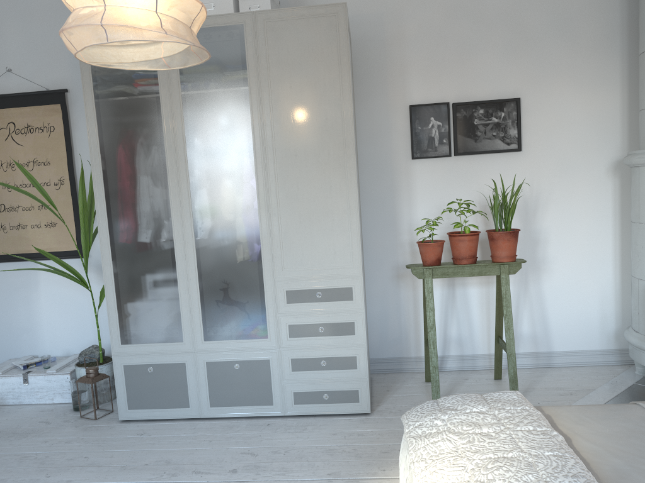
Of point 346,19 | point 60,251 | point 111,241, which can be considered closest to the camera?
point 346,19

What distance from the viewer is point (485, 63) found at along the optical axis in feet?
11.5

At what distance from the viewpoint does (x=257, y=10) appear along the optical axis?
302cm

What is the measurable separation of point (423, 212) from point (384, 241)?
316mm

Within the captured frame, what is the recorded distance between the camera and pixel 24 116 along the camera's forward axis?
148 inches

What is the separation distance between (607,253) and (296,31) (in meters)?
2.37

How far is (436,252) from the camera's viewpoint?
3.14 m

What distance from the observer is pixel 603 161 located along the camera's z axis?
351 centimetres

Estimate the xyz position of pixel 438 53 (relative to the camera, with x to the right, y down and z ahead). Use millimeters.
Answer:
(728, -1252, 3516)

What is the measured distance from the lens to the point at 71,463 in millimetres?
2724

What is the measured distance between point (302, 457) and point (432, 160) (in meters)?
2.00

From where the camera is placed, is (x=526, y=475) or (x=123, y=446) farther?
(x=123, y=446)

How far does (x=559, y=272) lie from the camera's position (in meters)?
3.61

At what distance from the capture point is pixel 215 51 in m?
6.01

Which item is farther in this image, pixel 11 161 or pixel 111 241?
pixel 111 241

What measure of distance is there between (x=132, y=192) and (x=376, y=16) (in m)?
3.35

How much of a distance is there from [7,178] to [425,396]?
10.2 ft

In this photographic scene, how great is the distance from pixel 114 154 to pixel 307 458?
454cm

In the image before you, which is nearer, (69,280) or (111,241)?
(69,280)

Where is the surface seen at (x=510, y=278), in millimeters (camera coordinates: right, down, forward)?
(1226, 178, 3643)

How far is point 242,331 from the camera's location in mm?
5256

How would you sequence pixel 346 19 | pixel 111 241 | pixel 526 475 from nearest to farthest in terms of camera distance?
pixel 526 475 → pixel 346 19 → pixel 111 241

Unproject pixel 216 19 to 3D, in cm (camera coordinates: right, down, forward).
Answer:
(-55, -120, 288)
